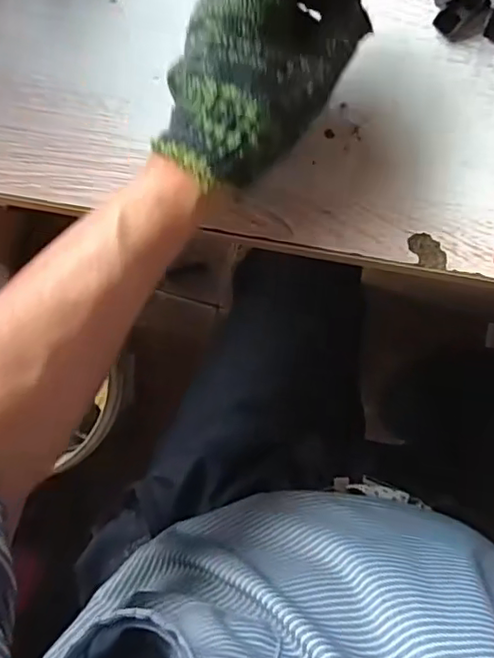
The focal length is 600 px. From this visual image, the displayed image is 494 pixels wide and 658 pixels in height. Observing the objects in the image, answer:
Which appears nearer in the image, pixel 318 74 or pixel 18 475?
pixel 318 74

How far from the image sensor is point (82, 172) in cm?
38.5

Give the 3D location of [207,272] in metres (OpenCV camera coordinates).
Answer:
(-0.073, -0.109, 1.121)

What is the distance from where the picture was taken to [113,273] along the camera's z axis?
12.36 inches

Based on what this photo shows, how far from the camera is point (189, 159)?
0.303 metres

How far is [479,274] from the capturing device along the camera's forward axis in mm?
366

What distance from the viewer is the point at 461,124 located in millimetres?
373

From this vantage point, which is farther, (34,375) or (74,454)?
(74,454)

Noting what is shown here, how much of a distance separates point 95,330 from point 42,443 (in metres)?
0.067

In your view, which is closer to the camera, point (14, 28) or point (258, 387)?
point (14, 28)

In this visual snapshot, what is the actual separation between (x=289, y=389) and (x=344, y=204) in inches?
10.22

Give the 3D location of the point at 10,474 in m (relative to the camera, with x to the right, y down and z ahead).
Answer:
(-0.121, 0.073, 0.328)

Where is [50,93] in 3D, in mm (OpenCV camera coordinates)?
(-131, -158, 391)

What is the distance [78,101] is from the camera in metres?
0.390

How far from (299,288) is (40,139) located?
1.010 feet

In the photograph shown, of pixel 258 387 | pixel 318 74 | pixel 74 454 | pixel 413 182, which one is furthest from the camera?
pixel 74 454

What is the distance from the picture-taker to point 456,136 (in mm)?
374

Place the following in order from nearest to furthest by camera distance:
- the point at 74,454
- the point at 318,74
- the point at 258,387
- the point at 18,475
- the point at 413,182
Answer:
the point at 318,74 → the point at 18,475 → the point at 413,182 → the point at 258,387 → the point at 74,454

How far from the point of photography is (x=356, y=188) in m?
0.376

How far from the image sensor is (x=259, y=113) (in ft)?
0.969

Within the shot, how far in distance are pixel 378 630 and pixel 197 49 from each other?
0.999ft

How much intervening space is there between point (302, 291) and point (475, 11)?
31.4 cm

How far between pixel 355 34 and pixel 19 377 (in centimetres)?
25.7
